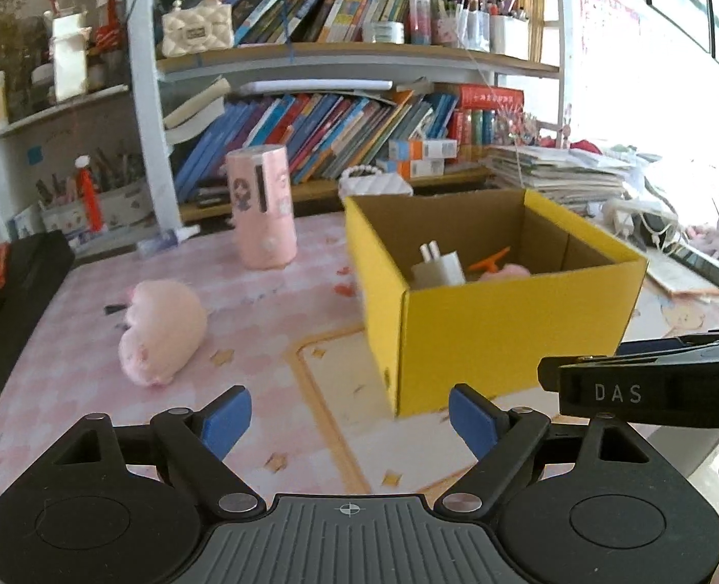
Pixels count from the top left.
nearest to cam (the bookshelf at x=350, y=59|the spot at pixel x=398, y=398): the spot at pixel x=398, y=398
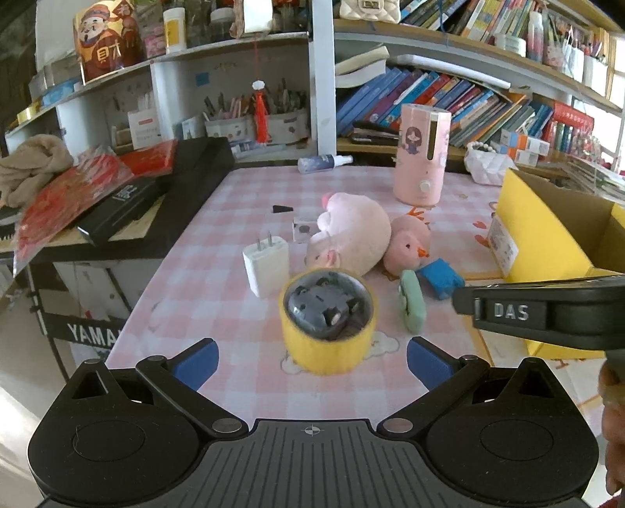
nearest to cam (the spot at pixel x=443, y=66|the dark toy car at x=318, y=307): the dark toy car at x=318, y=307
